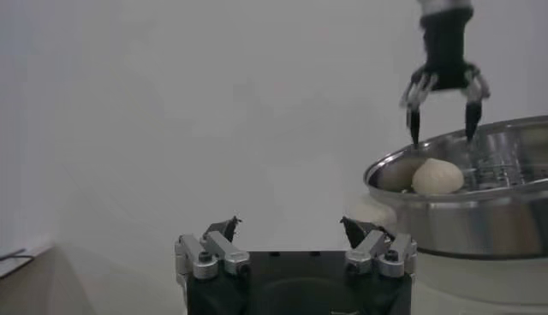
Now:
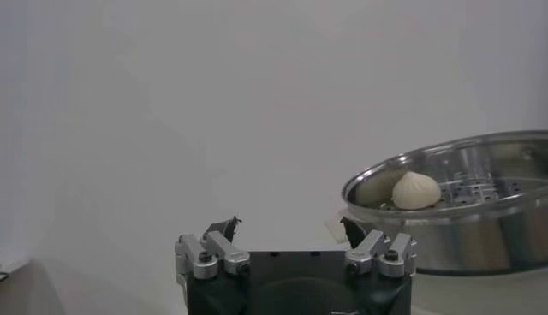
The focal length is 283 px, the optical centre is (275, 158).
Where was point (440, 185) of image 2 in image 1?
[463, 172]
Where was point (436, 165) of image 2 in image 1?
[460, 151]
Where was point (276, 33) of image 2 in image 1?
[292, 18]
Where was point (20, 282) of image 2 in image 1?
[43, 266]
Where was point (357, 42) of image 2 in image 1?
[376, 26]
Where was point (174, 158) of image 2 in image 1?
[190, 145]
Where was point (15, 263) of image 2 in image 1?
[38, 248]
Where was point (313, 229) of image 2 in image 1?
[329, 218]
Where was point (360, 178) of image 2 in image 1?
[381, 164]
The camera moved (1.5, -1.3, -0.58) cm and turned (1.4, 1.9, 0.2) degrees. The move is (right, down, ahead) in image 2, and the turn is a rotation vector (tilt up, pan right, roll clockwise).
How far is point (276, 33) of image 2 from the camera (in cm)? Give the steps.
Same point in image 1: (292, 18)
Lens distortion: small
Without the rotation = (292, 18) rotated by (-1.4, -1.9, -0.2) degrees = (282, 27)
Parallax in x = 282 - 276 = 6 px, too small to triangulate
Depth: about 62.4 cm
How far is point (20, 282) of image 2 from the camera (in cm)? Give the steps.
Same point in image 1: (43, 266)
Lens distortion: small
Without the rotation = (43, 266) rotated by (-1.4, -1.9, -0.2) degrees = (25, 278)
Parallax in x = 25 - 20 = 5 px, too small to triangulate
Depth: about 62.3 cm
